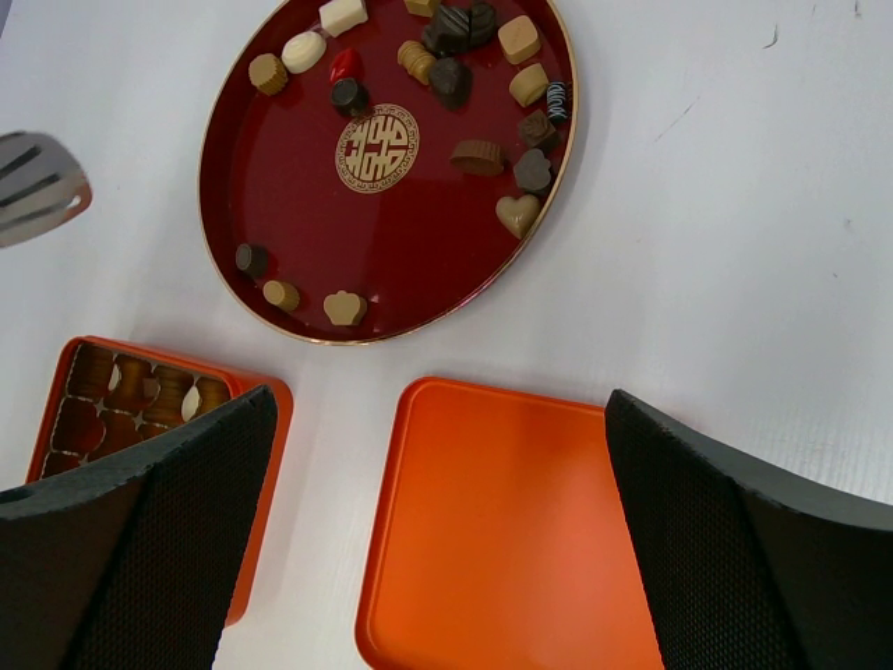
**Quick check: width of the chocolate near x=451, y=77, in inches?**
1.3

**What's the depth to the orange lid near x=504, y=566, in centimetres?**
32.6

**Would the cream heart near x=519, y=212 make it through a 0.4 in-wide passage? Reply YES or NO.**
NO

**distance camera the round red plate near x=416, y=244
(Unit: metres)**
0.378

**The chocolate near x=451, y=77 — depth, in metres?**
0.371

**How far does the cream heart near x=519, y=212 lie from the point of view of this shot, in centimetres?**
34.2

